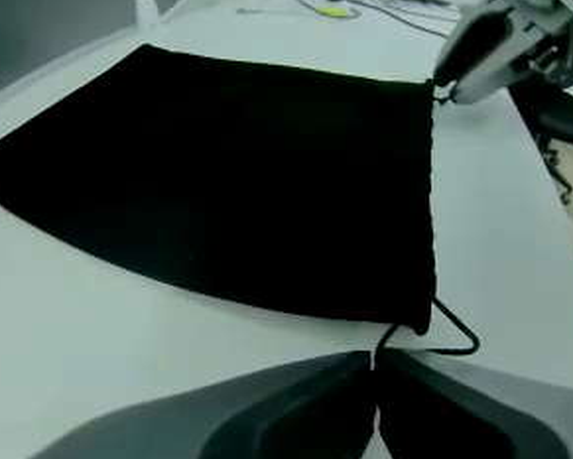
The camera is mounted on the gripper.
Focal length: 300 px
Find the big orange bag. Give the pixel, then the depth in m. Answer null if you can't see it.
null
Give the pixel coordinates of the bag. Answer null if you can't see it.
<223, 188>
